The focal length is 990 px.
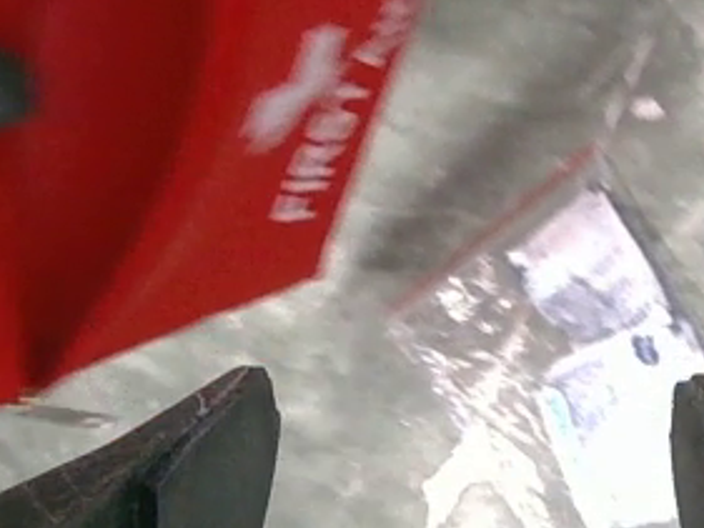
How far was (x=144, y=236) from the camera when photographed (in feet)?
0.74

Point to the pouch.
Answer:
(166, 3)

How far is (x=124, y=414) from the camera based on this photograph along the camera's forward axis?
400mm

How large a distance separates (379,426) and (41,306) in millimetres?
136

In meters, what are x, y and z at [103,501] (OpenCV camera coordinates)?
(-0.023, 0.023, 0.099)

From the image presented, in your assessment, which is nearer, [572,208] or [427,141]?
[572,208]

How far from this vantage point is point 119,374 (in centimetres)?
40.2

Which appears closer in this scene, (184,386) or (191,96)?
(191,96)

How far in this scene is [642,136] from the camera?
0.29 meters

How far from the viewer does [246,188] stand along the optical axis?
9.72 inches

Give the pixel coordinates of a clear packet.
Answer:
[592,341]

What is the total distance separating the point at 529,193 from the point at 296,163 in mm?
90

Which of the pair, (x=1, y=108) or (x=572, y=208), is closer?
(x=1, y=108)

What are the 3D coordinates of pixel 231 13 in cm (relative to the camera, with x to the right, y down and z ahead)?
(-2.3, -4.8, 19.6)

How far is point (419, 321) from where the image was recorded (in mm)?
331

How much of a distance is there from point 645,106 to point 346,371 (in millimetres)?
135

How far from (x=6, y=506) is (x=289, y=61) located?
0.14 metres

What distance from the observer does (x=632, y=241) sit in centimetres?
29.1

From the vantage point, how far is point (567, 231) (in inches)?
11.92
